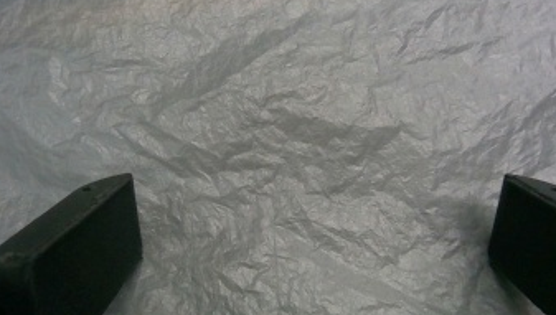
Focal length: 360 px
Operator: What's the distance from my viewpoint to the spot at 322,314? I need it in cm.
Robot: 11.1 centimetres
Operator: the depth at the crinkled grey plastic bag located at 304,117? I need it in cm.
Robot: 13.8 centimetres
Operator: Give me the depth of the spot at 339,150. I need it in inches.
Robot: 5.4 inches
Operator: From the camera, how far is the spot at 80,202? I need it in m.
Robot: 0.073 metres
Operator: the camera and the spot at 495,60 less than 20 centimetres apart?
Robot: yes
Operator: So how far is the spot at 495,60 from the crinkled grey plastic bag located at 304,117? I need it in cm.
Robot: 8.7 centimetres
